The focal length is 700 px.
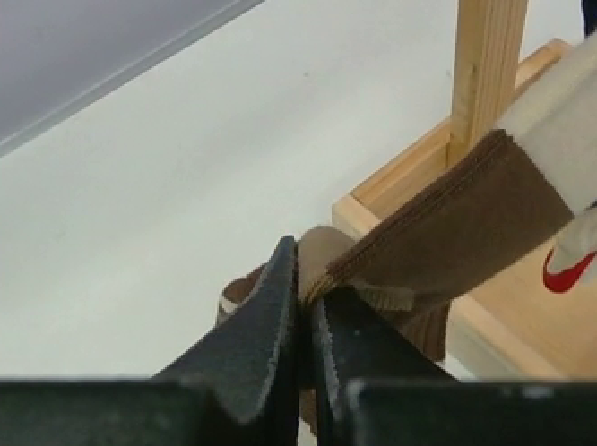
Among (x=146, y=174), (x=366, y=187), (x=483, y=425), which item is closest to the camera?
(x=483, y=425)

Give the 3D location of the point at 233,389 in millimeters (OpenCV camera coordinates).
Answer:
(-7, 18, 77)

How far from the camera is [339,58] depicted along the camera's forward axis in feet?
2.007

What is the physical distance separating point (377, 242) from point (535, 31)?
22.27 inches

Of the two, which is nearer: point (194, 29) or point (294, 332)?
point (294, 332)

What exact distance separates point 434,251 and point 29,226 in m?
0.476

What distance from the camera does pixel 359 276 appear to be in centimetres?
11.6

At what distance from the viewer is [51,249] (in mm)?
520

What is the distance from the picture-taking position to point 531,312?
0.455 metres

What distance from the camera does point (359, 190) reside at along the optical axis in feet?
1.515

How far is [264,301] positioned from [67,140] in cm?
51.5

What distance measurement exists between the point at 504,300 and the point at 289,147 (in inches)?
8.03

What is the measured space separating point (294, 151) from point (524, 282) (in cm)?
20.1

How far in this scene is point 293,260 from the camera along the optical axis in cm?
13.1

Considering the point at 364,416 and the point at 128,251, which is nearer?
the point at 364,416

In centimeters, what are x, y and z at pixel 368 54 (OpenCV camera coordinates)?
(6.2, -15.0, 61.2)

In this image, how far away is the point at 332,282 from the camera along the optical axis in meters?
0.117

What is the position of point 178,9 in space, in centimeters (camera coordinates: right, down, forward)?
(-12.2, -21.6, 69.7)

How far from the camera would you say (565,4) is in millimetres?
628

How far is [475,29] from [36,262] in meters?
0.346

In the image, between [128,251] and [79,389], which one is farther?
[128,251]

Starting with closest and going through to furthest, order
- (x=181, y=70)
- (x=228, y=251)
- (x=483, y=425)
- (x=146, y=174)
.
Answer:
(x=483, y=425) → (x=228, y=251) → (x=146, y=174) → (x=181, y=70)

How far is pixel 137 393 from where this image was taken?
0.113 feet
